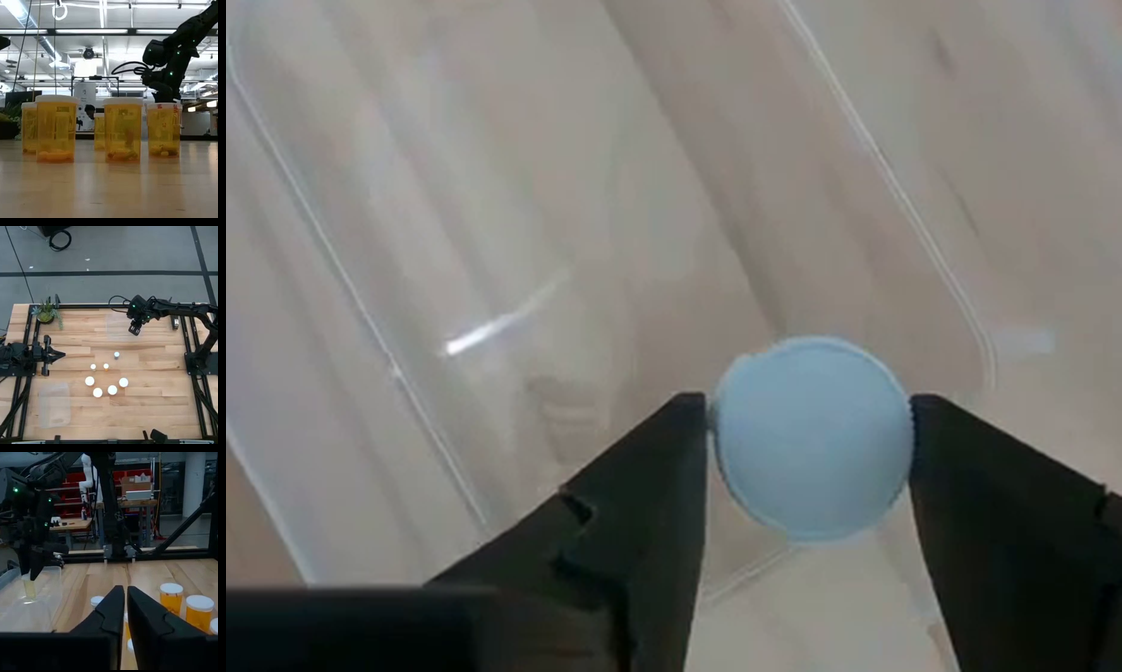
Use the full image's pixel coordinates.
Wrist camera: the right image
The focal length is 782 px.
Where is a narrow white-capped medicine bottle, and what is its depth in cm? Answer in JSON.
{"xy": [807, 438], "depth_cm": 11.9}
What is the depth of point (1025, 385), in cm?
18.1
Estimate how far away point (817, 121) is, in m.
0.18
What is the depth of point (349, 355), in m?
0.17
